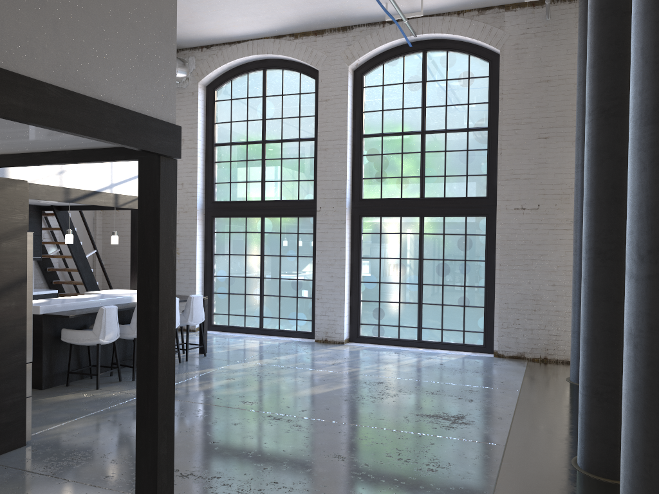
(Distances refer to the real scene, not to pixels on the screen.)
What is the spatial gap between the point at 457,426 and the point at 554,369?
3238 millimetres

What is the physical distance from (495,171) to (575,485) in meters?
5.86

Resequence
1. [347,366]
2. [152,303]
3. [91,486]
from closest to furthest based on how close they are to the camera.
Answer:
[152,303] < [91,486] < [347,366]

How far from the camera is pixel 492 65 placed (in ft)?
29.7

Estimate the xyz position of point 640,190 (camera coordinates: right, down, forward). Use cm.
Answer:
(82, -17, 151)

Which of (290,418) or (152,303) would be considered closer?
(152,303)

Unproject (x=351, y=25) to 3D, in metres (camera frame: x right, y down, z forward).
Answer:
(0.36, -3.90, 9.66)

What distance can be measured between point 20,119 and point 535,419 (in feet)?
16.9

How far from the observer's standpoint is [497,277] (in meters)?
8.82

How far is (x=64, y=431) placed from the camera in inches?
200

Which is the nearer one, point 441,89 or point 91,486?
point 91,486

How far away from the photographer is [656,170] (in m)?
1.45

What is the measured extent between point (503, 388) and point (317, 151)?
201 inches

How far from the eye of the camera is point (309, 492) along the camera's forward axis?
154 inches

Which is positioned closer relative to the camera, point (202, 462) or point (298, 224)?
point (202, 462)

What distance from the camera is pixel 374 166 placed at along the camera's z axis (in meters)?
9.87

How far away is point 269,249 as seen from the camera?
1064 cm

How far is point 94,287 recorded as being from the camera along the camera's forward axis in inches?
405

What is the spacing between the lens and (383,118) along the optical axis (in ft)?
32.2

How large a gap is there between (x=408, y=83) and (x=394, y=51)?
60 cm

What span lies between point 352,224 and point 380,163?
3.82 feet

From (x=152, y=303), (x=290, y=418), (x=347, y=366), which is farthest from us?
(x=347, y=366)

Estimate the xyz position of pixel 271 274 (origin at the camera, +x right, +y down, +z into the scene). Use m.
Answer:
(-1.09, 0.35, 10.64)
